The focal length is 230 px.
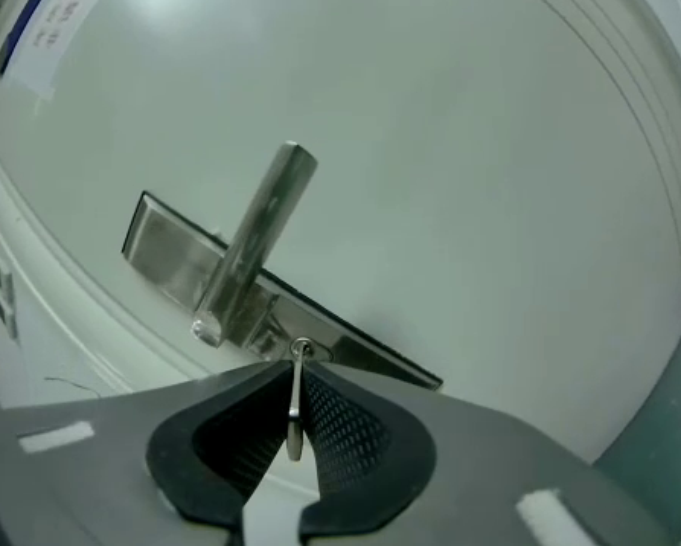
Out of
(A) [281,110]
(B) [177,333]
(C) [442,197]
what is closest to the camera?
(A) [281,110]

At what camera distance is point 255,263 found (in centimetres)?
11.7

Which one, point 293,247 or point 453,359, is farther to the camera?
point 453,359

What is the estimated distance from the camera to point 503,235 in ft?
0.560

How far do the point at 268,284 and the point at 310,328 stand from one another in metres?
0.046

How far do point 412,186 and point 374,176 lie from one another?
29 mm

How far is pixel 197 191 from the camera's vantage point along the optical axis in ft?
0.490

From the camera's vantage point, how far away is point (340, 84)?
0.136m

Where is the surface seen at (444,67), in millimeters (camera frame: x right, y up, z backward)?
(86, 153, -135)

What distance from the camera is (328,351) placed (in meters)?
0.177

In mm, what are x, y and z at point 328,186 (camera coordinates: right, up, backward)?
(-8, 61, -155)

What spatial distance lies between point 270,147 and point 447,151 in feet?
0.424

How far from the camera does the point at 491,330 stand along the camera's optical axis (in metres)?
0.192

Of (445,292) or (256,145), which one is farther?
(445,292)

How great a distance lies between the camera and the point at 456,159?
154mm

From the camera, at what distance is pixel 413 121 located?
5.74 inches

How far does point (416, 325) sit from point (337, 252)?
0.291 feet

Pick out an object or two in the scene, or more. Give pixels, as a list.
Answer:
- key [293,401]
